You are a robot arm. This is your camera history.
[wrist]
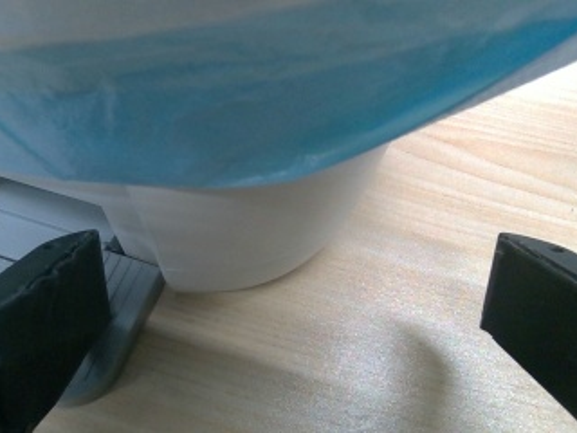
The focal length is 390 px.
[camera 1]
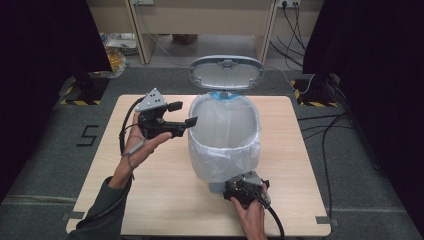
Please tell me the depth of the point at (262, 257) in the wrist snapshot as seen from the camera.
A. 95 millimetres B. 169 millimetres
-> A
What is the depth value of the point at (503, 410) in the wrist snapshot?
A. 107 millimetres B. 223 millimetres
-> A
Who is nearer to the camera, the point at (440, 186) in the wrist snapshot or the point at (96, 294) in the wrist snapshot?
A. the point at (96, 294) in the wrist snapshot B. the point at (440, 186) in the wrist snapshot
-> A
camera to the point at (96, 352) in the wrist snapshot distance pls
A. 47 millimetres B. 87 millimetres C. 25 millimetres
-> B
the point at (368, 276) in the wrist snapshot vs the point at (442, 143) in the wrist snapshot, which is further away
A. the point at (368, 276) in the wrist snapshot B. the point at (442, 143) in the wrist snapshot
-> B
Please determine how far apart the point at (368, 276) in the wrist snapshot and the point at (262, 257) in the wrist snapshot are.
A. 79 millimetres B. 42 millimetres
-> B
